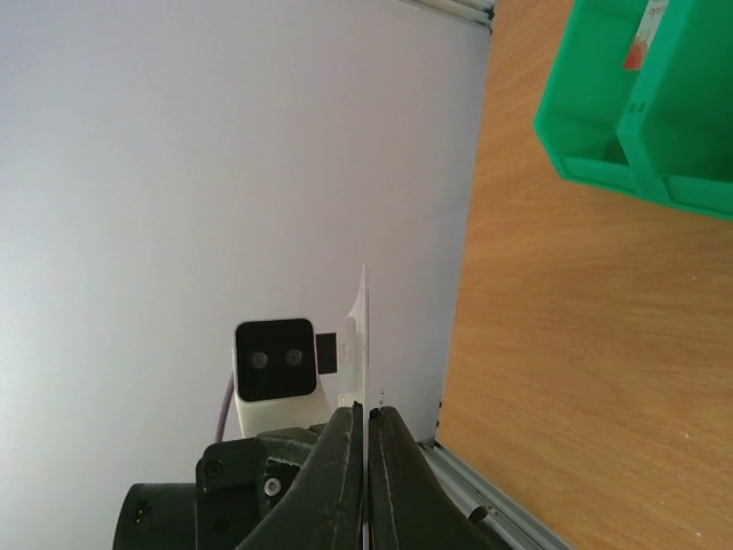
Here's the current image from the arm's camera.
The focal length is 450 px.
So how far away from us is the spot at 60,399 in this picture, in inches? 23.2 inches
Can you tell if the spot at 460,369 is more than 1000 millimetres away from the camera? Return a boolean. False
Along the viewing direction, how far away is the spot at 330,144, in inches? 27.1 inches
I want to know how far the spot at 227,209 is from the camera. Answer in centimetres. 64.6 centimetres
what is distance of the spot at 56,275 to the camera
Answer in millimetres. 584 millimetres
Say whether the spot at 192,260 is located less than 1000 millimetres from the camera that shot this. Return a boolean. True
